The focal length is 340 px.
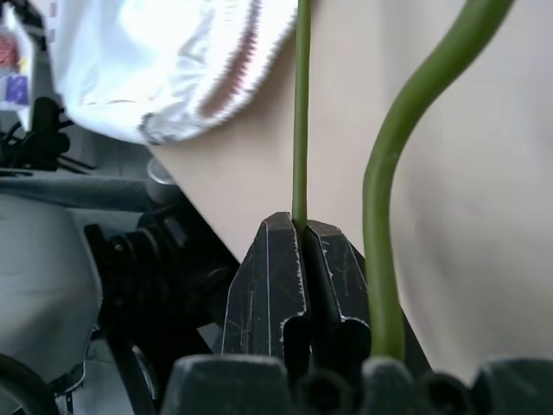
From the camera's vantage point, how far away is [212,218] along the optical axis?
22.7 cm

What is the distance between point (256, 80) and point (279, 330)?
0.14m

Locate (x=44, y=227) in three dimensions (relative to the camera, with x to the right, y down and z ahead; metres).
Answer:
(-0.206, 0.019, 0.306)

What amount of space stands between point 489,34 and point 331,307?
52 millimetres

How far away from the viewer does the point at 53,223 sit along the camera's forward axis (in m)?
0.31

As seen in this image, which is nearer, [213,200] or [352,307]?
[352,307]

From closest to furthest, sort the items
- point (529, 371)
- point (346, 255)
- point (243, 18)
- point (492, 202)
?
point (529, 371)
point (346, 255)
point (492, 202)
point (243, 18)

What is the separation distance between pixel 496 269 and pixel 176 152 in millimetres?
204

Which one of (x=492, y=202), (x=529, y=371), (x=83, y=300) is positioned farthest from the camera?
(x=83, y=300)

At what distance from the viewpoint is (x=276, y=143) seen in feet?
0.59

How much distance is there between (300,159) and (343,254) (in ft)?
0.10

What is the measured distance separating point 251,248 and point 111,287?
0.31 metres

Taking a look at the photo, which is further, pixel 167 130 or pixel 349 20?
pixel 167 130

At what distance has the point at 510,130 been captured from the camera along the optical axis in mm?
115

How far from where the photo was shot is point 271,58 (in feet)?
0.54

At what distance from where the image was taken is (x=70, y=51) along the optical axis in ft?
1.12

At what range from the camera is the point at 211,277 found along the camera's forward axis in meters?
0.37

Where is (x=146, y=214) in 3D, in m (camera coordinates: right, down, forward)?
(-0.155, 0.010, 0.422)

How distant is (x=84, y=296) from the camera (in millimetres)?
284

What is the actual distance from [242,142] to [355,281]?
5.85 inches

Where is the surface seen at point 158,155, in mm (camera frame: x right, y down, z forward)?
(-87, -40, 263)

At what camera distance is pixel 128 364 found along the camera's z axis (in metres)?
0.32
